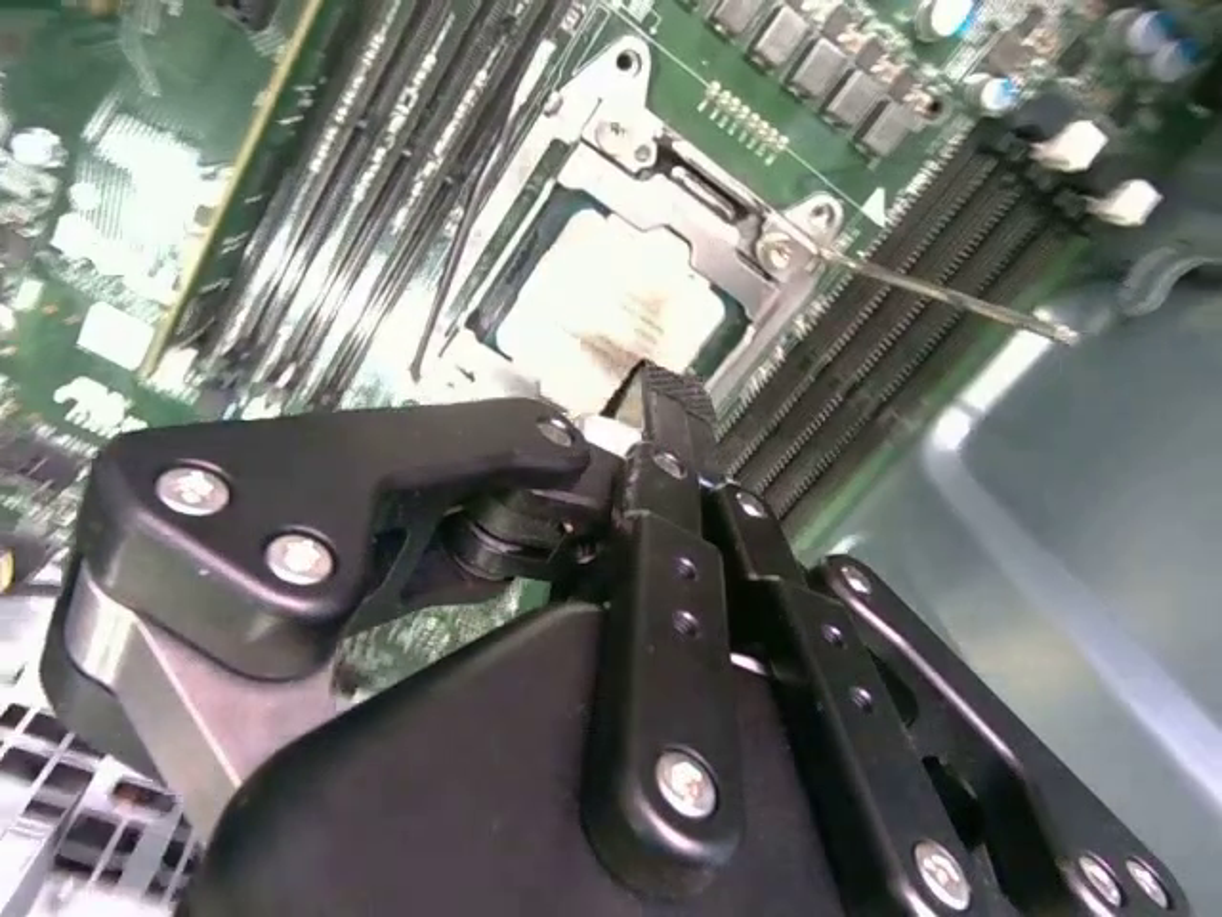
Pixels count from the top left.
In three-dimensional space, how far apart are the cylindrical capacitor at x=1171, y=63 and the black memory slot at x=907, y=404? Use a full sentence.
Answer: The direct distance between the cylindrical capacitor at x=1171, y=63 and the black memory slot at x=907, y=404 works out to 9.1cm.
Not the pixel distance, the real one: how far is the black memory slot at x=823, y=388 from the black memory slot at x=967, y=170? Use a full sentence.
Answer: The distance separating the black memory slot at x=823, y=388 and the black memory slot at x=967, y=170 is roughly 6.1cm.
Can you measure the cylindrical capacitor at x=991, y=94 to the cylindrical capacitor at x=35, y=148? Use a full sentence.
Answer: The actual distance between the cylindrical capacitor at x=991, y=94 and the cylindrical capacitor at x=35, y=148 is close to 20.3cm.
